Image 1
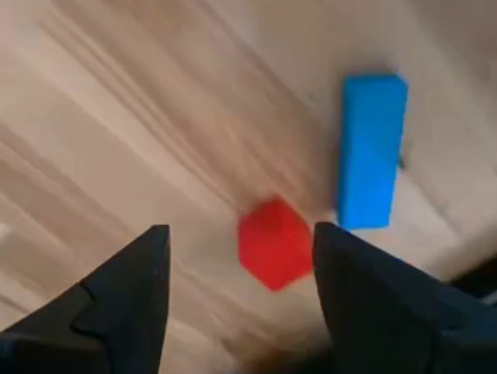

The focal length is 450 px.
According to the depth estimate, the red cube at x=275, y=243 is 0.226 m from the camera.
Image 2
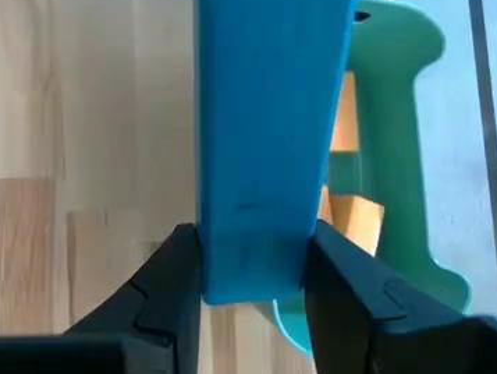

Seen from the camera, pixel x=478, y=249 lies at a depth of 1.564 m.
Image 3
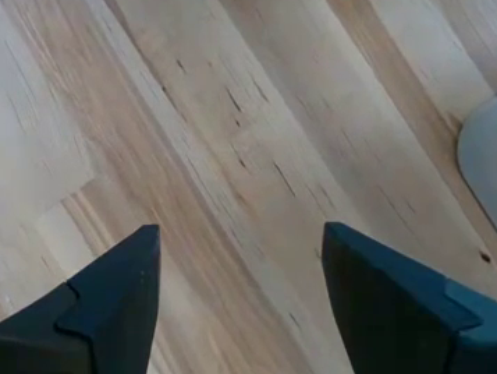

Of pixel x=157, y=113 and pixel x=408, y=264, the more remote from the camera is pixel x=157, y=113.
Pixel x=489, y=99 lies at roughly 0.233 m from the camera.
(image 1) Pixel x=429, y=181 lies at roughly 0.243 m from the camera.
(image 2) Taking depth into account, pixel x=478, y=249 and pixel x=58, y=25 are 1.586 m apart.
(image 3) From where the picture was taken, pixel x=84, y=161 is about 0.213 m away.
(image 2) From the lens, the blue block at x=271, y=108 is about 0.078 m away.
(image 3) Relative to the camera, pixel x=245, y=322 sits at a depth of 0.224 m.
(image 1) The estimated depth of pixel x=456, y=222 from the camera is 0.259 m.
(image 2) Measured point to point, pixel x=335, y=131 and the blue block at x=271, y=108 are 0.269 m apart.
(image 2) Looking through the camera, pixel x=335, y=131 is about 0.339 m away.
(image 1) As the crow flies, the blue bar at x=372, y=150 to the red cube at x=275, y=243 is 0.064 m.
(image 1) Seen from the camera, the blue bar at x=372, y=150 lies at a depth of 0.215 m.
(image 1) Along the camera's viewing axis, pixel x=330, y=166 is 0.234 m out.
